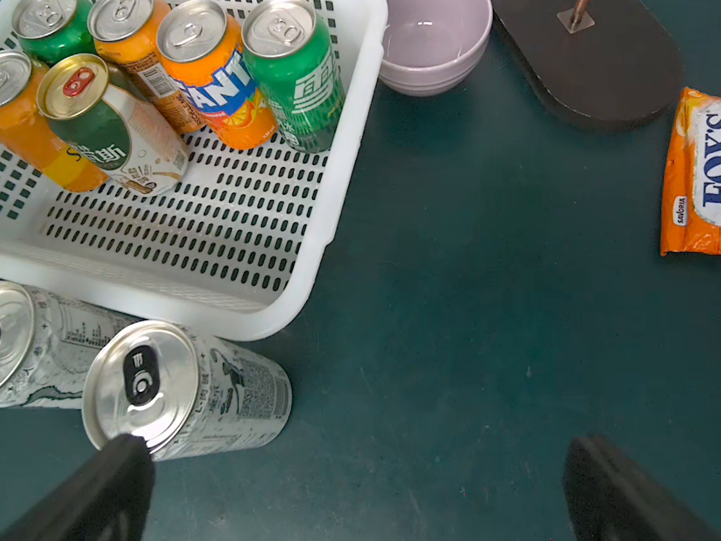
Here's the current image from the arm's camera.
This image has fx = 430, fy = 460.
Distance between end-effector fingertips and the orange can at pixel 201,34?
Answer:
303 mm.
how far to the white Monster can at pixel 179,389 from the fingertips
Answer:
124 mm.
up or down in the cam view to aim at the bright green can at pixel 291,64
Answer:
Up.
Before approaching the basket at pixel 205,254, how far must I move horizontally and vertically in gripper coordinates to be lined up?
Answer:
Left: 126 mm, down: 108 mm.
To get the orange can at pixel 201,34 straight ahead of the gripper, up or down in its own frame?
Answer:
Up.
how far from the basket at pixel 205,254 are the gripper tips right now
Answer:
307 mm.
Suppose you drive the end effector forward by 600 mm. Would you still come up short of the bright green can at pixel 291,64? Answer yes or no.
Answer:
No.
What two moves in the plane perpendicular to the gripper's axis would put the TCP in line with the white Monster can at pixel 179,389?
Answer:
Left: 76 mm, down: 61 mm.
